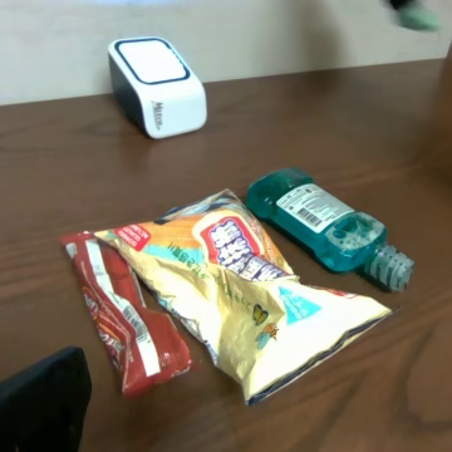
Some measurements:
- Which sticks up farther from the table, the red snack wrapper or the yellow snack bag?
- The yellow snack bag
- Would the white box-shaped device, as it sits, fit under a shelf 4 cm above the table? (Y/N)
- N
